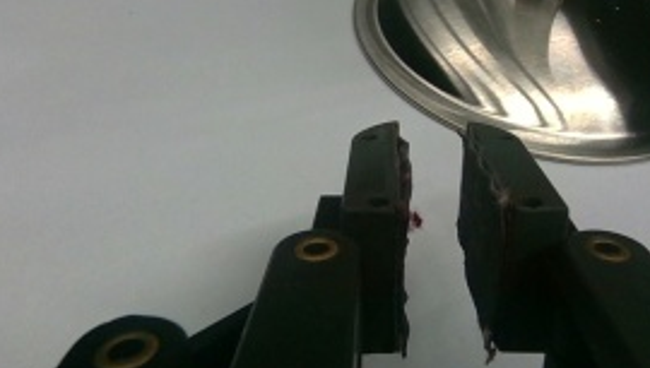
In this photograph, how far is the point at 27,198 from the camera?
0.146 metres

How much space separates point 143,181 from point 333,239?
9.5 centimetres

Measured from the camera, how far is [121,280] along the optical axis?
13.1 centimetres

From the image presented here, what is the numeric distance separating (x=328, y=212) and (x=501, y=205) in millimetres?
27

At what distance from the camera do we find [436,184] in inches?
5.84

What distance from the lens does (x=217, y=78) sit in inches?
7.00

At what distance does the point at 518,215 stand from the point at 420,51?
0.394 feet

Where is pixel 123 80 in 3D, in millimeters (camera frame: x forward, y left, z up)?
(177, 65, 34)

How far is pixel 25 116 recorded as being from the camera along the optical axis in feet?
0.544

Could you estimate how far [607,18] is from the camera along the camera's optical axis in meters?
0.193

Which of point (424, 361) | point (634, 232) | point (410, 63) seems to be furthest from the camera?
point (410, 63)

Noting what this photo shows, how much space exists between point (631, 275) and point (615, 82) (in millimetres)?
134

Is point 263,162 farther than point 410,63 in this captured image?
No

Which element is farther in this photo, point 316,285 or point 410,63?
point 410,63

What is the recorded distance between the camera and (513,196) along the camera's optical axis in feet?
0.248

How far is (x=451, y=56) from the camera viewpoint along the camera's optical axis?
17.9 centimetres

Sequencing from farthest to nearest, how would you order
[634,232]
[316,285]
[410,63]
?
[410,63] > [634,232] > [316,285]

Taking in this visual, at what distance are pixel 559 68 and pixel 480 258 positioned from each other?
11.8 cm

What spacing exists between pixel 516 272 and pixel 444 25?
0.453 ft

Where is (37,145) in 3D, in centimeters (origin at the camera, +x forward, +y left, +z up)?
(15.8, 8.1, 1.1)

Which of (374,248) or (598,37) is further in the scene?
(598,37)

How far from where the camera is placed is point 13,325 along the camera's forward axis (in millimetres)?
124

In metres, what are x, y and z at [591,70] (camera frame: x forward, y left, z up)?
(0.175, -0.095, 0.040)
